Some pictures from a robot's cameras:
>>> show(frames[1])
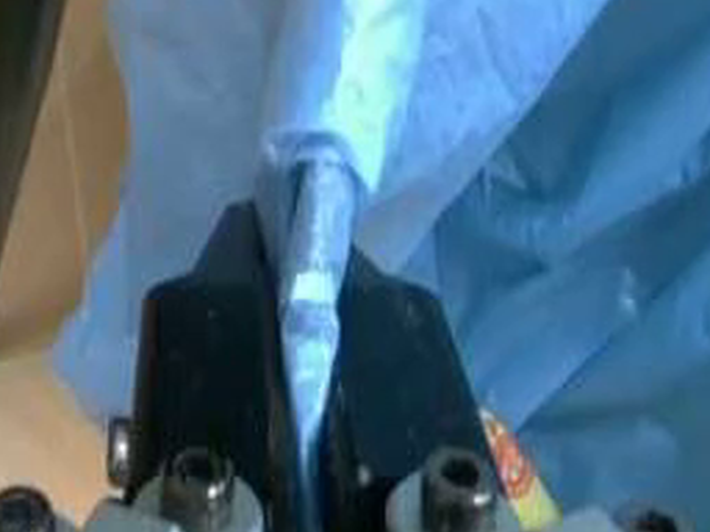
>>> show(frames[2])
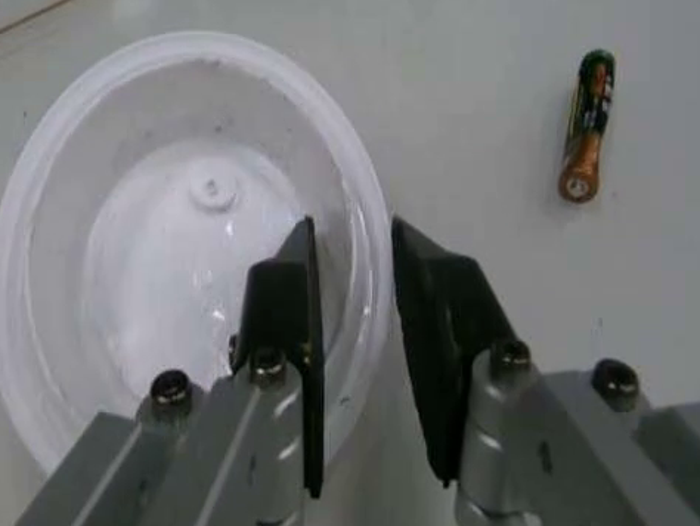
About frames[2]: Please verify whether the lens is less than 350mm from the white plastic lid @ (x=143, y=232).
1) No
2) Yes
2) Yes

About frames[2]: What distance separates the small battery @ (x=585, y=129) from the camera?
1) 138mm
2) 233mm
1) 138mm

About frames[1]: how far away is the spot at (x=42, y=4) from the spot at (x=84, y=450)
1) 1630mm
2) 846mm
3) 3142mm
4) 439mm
4) 439mm

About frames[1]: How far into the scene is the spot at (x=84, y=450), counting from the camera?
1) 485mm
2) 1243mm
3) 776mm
3) 776mm

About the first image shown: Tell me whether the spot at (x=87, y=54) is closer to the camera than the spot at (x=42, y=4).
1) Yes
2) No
2) No

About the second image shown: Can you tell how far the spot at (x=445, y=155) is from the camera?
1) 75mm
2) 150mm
2) 150mm

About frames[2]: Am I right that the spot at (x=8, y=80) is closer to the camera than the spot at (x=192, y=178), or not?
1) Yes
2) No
2) No

